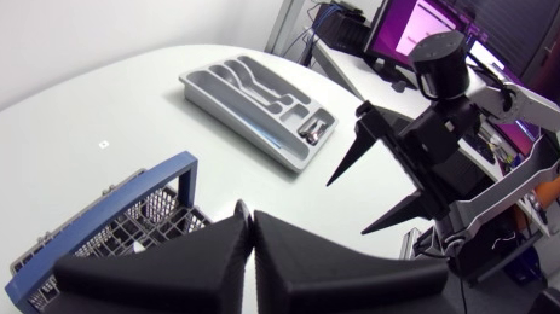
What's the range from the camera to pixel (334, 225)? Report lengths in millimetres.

535mm

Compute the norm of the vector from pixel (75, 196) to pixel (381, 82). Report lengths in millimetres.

1365mm

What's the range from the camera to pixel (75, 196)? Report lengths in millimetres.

357mm

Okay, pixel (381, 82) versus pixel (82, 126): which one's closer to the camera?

pixel (82, 126)

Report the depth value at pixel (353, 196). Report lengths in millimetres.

617mm

